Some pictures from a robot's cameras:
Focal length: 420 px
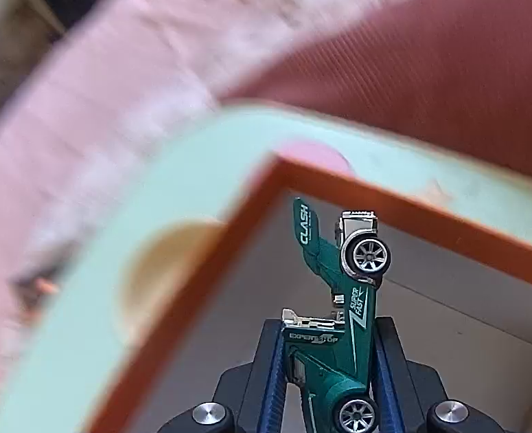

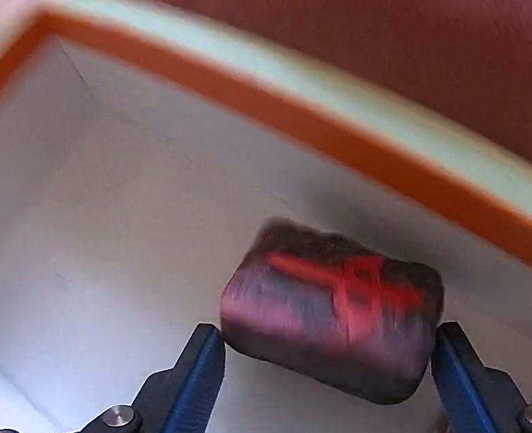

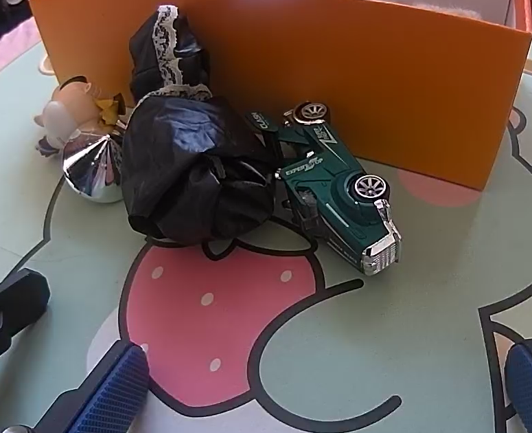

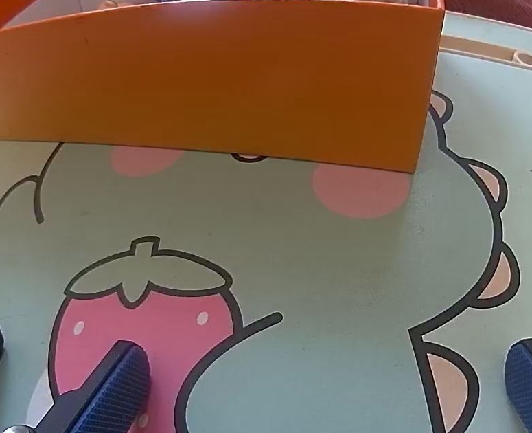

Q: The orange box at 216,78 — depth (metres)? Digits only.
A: 0.143
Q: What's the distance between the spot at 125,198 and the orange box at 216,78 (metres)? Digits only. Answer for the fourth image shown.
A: 0.060
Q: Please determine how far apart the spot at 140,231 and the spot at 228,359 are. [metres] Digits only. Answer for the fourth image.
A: 0.060
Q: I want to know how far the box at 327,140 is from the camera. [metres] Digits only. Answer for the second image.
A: 0.112
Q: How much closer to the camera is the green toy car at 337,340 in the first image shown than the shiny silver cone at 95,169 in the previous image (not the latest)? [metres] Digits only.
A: 0.054
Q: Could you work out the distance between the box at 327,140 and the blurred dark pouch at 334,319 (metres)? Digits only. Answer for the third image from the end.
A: 0.047
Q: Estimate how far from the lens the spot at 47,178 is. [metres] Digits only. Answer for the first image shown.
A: 0.592
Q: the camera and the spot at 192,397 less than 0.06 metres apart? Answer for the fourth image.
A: no
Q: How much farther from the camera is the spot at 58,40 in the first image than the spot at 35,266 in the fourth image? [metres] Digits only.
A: 1.457
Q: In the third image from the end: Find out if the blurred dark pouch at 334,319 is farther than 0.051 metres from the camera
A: yes
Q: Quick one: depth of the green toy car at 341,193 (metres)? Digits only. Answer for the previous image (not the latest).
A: 0.120
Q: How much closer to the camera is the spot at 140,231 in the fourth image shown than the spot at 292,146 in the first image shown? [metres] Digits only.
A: 0.085
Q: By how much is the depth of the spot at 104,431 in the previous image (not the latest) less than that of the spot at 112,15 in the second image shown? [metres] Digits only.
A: 0.041
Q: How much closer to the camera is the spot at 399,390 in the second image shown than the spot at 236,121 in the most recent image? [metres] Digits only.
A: 0.065
